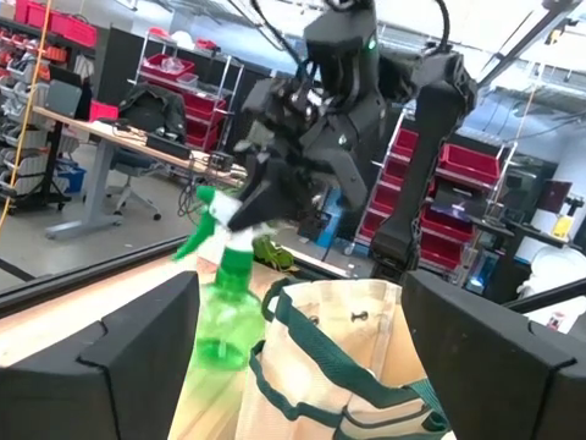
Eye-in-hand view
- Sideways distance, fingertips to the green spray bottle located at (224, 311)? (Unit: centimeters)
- 5.3 cm to the left
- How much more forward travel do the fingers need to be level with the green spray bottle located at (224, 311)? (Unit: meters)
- 0.224 m
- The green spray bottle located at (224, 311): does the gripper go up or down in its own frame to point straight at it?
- down
